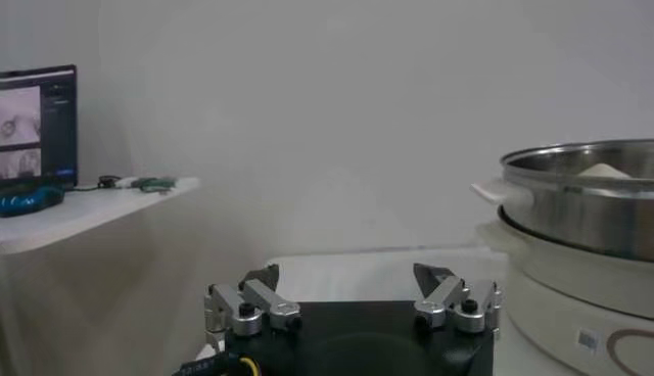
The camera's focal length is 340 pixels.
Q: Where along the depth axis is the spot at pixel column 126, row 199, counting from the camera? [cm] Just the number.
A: 49.2
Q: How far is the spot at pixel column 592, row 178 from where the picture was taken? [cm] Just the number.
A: 30.2
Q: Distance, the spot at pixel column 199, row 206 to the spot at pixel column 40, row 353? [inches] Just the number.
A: 26.9
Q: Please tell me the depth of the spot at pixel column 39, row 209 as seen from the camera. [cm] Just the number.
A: 46.1
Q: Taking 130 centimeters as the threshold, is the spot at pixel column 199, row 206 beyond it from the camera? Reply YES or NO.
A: NO.
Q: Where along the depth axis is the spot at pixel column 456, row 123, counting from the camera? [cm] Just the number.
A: 67.1
